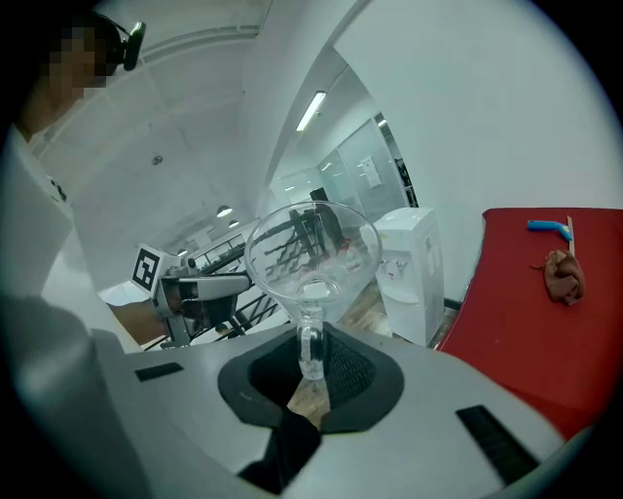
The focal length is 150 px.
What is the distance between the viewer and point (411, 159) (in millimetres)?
685

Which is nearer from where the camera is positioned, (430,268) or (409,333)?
(430,268)

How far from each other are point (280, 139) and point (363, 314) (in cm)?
240.7

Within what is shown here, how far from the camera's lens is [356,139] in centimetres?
278.2

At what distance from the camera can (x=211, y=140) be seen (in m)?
2.342

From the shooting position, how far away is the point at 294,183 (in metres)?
4.047

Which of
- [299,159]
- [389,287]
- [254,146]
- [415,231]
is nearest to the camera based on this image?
[415,231]

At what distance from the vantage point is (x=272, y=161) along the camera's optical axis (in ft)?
7.530

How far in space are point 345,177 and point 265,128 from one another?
243.2 centimetres

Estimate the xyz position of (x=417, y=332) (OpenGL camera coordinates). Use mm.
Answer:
(648, -510, -730)

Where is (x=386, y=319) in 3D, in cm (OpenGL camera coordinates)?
(63.3, -58.4, -110.9)

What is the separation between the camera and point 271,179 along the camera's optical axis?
3214mm

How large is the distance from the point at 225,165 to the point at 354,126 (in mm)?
3359

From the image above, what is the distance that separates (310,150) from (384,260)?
14.251 feet

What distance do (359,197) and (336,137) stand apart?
5.323 ft

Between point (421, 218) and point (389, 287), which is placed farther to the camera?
point (389, 287)

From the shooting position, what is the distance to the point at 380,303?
4.304ft

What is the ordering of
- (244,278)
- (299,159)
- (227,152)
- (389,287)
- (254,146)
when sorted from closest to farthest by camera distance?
(244,278) → (389,287) → (254,146) → (227,152) → (299,159)

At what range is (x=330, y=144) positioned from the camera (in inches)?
131.72

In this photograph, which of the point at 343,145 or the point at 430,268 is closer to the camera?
the point at 430,268

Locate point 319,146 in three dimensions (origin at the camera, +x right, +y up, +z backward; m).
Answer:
(0.202, 2.935, -3.644)

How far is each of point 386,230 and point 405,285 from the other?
322 mm

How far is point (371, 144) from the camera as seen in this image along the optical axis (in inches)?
102.21
